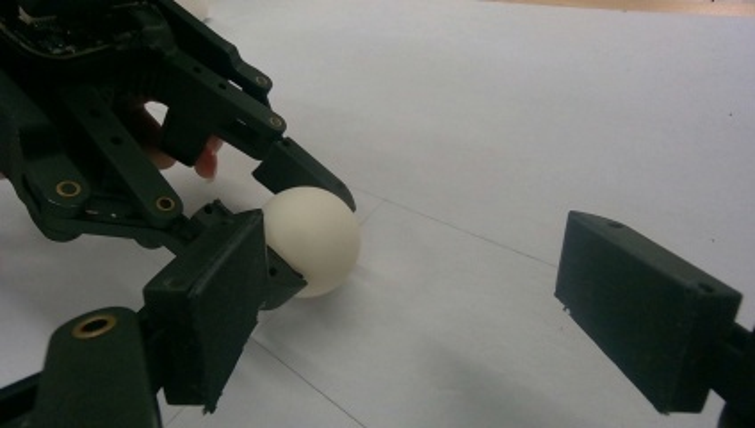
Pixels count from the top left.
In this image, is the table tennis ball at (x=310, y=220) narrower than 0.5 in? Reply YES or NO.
NO
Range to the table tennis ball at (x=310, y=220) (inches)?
That's 5.2 in.
